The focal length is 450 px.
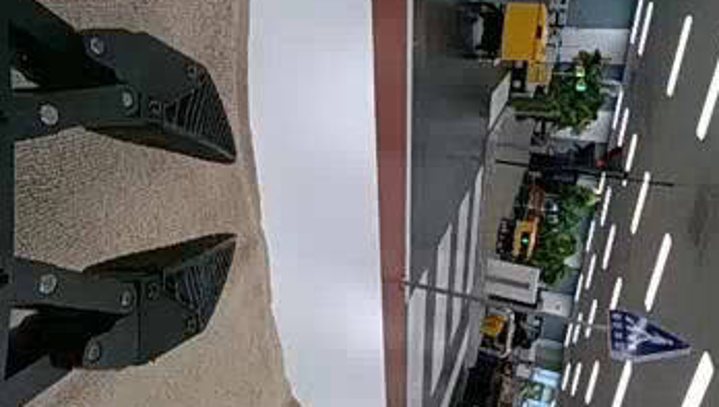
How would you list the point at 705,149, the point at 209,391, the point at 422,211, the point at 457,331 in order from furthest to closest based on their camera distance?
the point at 457,331 > the point at 705,149 > the point at 422,211 > the point at 209,391

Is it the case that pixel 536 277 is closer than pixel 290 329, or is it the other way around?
pixel 290 329

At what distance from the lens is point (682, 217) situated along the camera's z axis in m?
5.563

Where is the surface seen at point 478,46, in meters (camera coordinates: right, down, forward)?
(1.251, -1.650, 4.598)

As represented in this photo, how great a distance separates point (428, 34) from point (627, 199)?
8096 mm

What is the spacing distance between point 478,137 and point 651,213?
11.938 ft

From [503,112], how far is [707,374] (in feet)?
16.557

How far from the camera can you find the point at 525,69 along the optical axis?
8319mm

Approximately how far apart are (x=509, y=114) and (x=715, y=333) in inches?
199.89

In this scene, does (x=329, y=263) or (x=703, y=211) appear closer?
(x=329, y=263)

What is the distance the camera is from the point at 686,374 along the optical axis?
14.832ft

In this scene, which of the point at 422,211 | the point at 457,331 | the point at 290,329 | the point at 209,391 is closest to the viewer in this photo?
the point at 209,391

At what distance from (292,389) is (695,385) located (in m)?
5.363

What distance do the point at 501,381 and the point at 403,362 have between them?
6.114 m

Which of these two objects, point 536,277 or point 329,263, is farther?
point 536,277

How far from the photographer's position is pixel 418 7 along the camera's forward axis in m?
3.025

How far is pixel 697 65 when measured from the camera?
604.4 centimetres

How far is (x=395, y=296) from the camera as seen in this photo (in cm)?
363.0

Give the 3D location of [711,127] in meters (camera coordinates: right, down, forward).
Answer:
(4.215, -0.915, 5.029)

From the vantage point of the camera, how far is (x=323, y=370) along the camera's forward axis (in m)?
0.498

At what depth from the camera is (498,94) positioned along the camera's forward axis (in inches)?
289.15

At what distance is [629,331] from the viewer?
2.938 m

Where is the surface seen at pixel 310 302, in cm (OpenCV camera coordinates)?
(-4.7, 9.8, 44.5)
